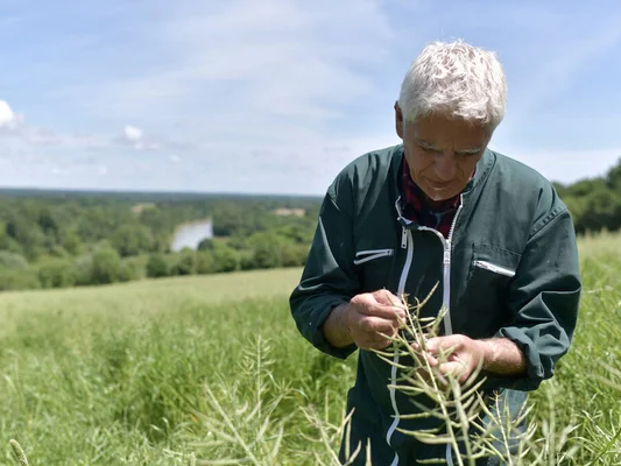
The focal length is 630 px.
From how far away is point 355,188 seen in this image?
2.41 metres

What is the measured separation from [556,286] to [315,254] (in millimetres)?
865

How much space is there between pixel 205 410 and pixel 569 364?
2173 millimetres

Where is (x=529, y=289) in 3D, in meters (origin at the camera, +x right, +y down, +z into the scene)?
(0.74, 0.19, 2.14)

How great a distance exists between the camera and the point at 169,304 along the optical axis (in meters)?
17.6

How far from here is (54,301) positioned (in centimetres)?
2896

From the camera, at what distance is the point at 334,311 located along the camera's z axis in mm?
2120

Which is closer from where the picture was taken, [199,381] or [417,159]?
[417,159]

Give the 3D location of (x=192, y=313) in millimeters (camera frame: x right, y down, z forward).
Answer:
(-1589, 1093, 8493)

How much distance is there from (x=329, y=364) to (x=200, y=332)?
3.46 ft

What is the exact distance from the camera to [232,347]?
15.0ft

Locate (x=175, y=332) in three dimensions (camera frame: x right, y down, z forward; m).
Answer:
(-1.14, 0.84, 5.29)

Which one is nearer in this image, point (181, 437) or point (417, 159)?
point (417, 159)

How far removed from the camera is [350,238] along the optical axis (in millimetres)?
2413

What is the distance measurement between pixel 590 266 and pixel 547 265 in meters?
3.97

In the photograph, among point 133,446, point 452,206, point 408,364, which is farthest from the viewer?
point 133,446

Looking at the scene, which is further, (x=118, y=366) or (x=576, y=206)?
(x=576, y=206)

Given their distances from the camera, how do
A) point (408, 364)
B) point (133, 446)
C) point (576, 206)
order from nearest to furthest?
point (408, 364) < point (133, 446) < point (576, 206)

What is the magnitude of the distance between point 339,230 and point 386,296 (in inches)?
32.3

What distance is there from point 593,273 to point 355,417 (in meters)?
3.30

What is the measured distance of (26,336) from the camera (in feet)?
29.0

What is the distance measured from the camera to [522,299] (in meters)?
2.18

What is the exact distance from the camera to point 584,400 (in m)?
2.60
